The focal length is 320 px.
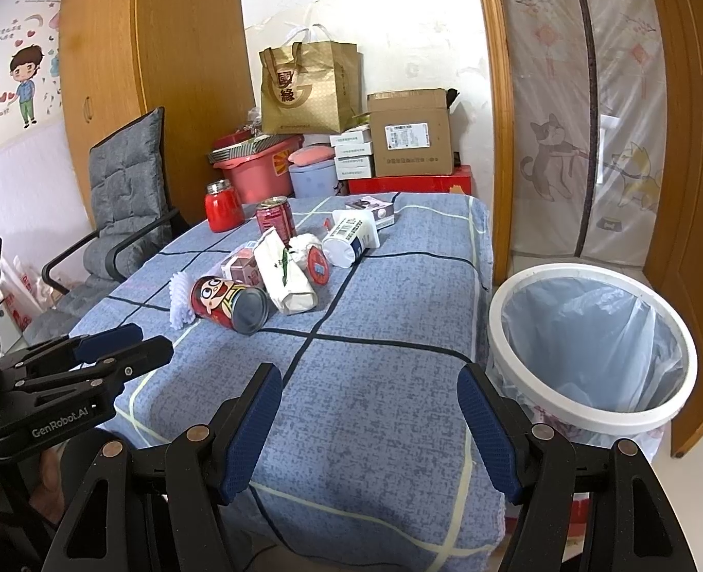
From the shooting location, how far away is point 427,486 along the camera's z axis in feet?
0.551

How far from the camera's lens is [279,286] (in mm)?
330

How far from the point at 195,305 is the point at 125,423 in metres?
0.159

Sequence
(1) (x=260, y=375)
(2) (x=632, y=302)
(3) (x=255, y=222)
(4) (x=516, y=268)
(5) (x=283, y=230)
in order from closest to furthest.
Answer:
(1) (x=260, y=375) → (2) (x=632, y=302) → (5) (x=283, y=230) → (3) (x=255, y=222) → (4) (x=516, y=268)

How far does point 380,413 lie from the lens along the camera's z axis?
21.4 cm

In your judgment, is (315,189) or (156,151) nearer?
(156,151)

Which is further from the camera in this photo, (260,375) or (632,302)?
(632,302)

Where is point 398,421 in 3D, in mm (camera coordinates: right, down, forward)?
(33, 95, 208)

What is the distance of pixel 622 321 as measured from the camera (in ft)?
0.931

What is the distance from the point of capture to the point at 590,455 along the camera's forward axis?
0.061 m

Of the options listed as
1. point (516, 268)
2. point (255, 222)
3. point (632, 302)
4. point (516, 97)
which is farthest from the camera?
point (516, 268)

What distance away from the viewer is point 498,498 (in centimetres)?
16.6

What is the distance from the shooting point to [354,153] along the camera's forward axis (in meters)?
0.928

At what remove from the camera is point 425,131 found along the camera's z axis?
833 mm

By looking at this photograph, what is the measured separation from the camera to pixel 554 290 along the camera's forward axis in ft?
1.104

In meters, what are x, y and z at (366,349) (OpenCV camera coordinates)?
(0.012, 0.055, 0.271)

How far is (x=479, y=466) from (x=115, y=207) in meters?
1.027

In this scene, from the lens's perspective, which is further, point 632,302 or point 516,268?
point 516,268

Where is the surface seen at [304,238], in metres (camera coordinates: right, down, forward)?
(-0.062, -0.062, 0.410)

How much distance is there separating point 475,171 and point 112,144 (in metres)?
1.179

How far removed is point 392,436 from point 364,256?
0.269 m

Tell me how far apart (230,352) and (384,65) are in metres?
1.050

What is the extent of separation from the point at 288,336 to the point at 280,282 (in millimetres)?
60
